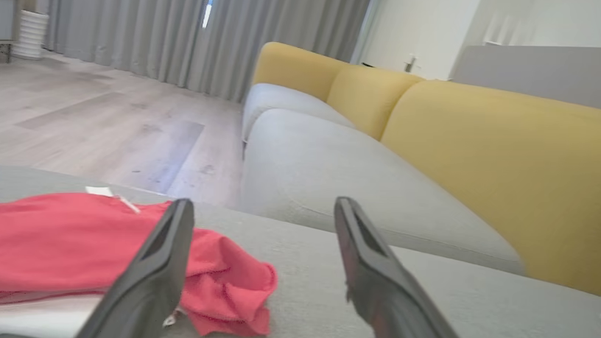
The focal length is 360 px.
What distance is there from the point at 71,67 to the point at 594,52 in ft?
10.830

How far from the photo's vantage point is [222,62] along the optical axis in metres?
3.577

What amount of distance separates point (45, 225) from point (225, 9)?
3632mm

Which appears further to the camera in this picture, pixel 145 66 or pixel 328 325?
pixel 145 66

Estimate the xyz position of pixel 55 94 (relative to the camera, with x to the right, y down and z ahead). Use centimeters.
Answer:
(-143.2, -44.1, 197.2)

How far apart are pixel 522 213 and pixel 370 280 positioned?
0.958 m

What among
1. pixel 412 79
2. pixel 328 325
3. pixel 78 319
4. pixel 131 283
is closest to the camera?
pixel 131 283

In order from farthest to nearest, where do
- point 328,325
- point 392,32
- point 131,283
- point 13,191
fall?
point 392,32
point 13,191
point 328,325
point 131,283

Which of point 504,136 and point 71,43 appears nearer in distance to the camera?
point 504,136

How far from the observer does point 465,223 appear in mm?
815

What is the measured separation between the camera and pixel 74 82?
7.830 feet

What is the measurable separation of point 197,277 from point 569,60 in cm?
149.9

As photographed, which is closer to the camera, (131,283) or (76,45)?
(131,283)

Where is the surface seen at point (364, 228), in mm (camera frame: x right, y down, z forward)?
(16, 15, 92)

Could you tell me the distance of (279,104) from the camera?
183.9 cm

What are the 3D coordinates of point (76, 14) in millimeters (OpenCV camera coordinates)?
(-2115, -1479, 3224)

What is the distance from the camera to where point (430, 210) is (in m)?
0.802

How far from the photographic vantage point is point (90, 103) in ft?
6.661

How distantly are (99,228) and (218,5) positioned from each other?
363.3cm

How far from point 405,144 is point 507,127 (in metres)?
0.516

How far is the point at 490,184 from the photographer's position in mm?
1011

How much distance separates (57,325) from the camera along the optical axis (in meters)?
0.190

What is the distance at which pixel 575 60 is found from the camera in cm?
126.9
